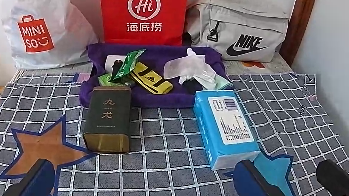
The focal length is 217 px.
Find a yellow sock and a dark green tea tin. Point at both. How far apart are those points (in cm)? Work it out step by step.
Yellow sock: at (151, 82), depth ≈ 49.9 cm
Dark green tea tin: at (108, 119), depth ≈ 37.2 cm
Offset in the image plane ≈ 10.9 cm
Depth offset = 49.9 - 37.2 = 12.7 cm
Distance = √(offset in the image plane² + depth offset²) = √(10.9² + 12.7²) = 16.7 cm
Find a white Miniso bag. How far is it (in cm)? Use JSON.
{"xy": [38, 17], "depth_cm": 43.5}
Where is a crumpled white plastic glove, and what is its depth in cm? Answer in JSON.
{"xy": [188, 64], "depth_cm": 52.9}
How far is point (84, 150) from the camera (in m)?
0.394
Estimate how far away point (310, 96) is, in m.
0.528
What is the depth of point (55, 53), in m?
0.519
